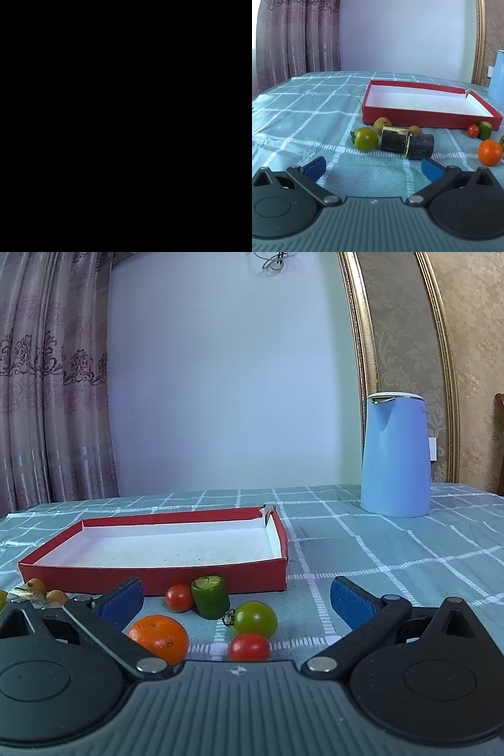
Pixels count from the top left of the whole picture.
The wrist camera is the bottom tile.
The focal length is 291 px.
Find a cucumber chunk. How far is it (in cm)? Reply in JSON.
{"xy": [210, 596], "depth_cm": 23.9}
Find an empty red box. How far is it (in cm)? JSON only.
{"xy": [163, 574], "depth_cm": 26.5}
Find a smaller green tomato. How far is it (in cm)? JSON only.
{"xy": [255, 618], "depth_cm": 19.6}
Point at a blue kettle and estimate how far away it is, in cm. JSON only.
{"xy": [396, 453], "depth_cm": 45.8}
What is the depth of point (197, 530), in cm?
44.7
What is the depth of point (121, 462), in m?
1.434
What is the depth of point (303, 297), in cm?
99.1
